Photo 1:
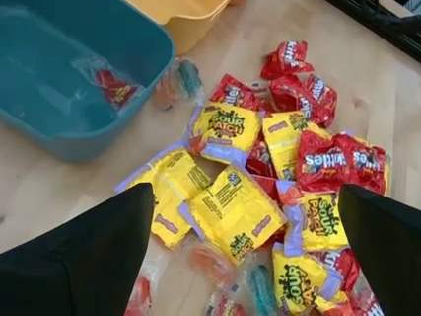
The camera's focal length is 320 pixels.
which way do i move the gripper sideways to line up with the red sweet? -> Right.
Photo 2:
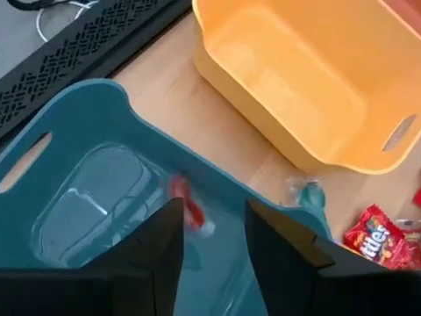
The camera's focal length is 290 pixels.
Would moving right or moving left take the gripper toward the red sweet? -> Right.
